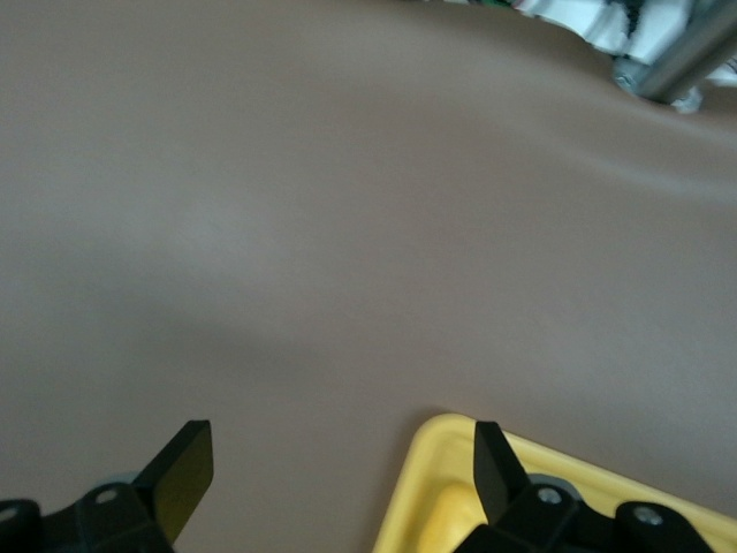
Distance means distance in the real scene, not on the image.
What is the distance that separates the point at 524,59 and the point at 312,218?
0.848ft

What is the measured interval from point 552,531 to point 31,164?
0.583 m

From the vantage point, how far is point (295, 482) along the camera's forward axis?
16.31 inches

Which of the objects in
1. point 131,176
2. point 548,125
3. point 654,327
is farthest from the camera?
point 131,176

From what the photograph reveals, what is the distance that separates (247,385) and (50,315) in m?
0.223

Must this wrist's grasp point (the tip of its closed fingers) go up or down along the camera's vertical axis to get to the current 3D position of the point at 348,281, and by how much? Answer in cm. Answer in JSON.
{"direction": "up", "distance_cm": 6.2}

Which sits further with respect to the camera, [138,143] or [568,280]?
[138,143]

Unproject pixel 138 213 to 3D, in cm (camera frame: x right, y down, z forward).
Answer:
(-24.0, -7.0, 45.6)

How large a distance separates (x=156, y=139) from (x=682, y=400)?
1.842 ft

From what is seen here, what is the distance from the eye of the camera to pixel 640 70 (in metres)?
0.400

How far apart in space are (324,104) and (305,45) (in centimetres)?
6.8

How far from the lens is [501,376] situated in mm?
405

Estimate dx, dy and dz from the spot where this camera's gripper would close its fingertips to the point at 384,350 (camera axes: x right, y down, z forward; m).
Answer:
(0.022, 0.003, 0.253)

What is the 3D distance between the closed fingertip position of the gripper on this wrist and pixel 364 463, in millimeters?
267

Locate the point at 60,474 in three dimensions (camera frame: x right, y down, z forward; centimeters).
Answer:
(-30.9, 19.1, 43.8)

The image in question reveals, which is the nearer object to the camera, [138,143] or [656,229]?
[656,229]

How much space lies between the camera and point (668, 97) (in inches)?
15.73

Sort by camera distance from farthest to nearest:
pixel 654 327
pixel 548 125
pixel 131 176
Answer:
pixel 131 176, pixel 548 125, pixel 654 327

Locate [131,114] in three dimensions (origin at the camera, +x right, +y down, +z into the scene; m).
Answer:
(-0.254, -0.176, 0.468)

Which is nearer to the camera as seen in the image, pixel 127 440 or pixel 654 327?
pixel 654 327

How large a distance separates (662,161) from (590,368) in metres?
0.202

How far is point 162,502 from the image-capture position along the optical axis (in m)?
0.117

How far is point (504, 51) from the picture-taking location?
0.435 meters

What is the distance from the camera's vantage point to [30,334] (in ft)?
1.495

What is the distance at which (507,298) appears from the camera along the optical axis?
411mm

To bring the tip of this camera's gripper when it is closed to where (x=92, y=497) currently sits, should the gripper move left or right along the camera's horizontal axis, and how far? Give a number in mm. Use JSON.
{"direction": "left", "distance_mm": 56}

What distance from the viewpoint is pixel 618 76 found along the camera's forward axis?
41.6cm
